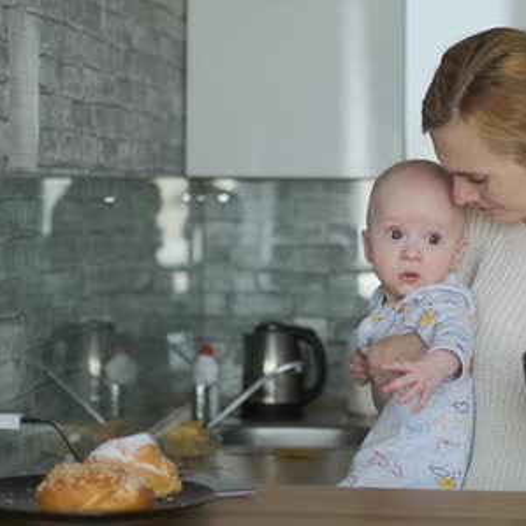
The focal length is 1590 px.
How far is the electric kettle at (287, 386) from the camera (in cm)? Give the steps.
Opposite edges: (281, 321), (281, 420)
Real size ≈ 24.2 cm
Size in pixels = 420 - 321 = 99 px
Distance = focal length · real size / size in pixels = 1590 · 24.2 / 99 = 388.7 cm
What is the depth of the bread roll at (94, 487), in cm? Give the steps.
Opposite edges: (35, 488), (152, 489)
Real size ≈ 10.5 cm
Size in pixels = √((152 - 35)² + (489 - 488)²) = 117 px
Distance = focal length · real size / size in pixels = 1590 · 10.5 / 117 = 142.7 cm
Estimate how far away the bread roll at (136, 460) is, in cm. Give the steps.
Opposite edges: (96, 447), (180, 491)
Real size ≈ 9.1 cm
Size in pixels = √((180 - 96)² + (491 - 447)²) = 95 px
Distance = focal length · real size / size in pixels = 1590 · 9.1 / 95 = 152.3 cm
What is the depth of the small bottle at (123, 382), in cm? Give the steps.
Opposite edges: (121, 345), (121, 418)
Real size ≈ 15.2 cm
Size in pixels = 418 - 345 = 73 px
Distance = focal length · real size / size in pixels = 1590 · 15.2 / 73 = 331.1 cm
